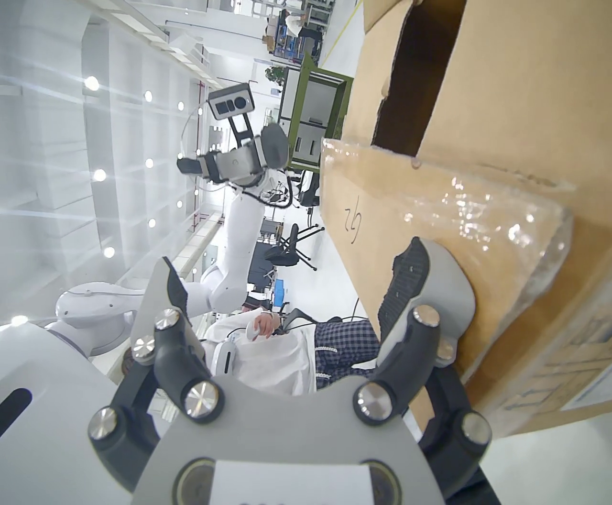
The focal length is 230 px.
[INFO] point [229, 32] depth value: 180 in
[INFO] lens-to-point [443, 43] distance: 8 in
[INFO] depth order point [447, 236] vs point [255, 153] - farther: point [255, 153]
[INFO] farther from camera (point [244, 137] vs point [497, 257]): point [244, 137]
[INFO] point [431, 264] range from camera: 3 in
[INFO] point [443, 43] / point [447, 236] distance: 9 in
